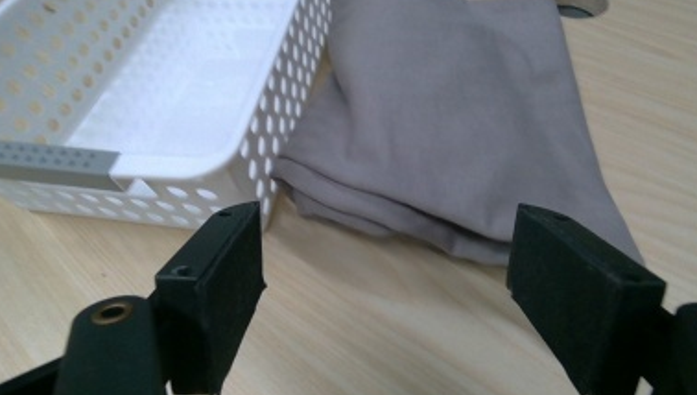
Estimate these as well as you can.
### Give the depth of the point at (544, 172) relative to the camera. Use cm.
18.6cm

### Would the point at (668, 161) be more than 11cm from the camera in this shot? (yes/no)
yes

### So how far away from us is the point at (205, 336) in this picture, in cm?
6.7cm

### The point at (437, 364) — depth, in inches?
6.8in

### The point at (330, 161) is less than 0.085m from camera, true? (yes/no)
no

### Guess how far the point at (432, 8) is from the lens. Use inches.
9.7in

